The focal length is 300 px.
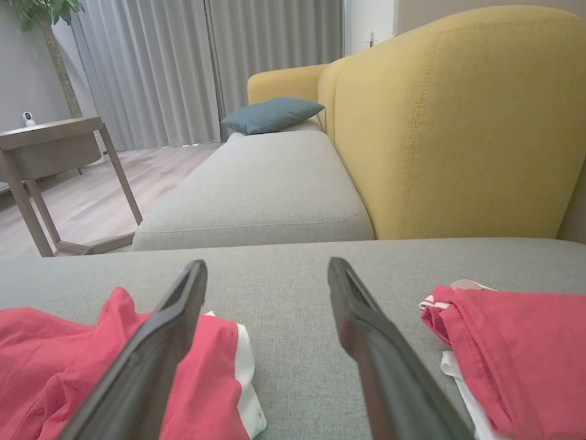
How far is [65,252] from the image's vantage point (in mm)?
1320

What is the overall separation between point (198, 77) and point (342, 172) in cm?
326.3

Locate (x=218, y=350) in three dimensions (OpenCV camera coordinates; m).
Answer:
(-0.056, 0.098, 0.215)

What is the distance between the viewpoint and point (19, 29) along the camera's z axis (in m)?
2.57

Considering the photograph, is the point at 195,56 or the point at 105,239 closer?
the point at 105,239

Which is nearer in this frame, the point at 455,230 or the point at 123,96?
the point at 455,230

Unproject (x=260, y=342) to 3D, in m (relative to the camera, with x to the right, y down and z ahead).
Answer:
(-0.031, 0.119, 0.281)

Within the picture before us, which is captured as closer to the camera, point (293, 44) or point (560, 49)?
point (560, 49)

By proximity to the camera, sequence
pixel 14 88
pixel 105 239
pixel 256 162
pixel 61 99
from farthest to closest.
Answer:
pixel 61 99
pixel 14 88
pixel 105 239
pixel 256 162

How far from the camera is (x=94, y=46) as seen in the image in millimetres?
3392

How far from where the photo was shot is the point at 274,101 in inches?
73.36

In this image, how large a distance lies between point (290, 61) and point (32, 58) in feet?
8.54

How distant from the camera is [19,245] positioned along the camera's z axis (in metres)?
1.43

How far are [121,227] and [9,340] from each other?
1488 mm

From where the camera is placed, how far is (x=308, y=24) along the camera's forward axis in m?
3.35

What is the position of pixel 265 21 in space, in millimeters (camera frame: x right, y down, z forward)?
(-297, -2114, 3332)

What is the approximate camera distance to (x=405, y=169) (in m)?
0.56

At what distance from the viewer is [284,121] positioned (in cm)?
171.6

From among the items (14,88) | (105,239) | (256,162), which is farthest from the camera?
(14,88)

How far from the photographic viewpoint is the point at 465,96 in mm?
488

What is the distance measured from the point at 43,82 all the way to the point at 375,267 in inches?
151.11

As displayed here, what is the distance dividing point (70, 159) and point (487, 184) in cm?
122.5

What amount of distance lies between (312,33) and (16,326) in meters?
3.80
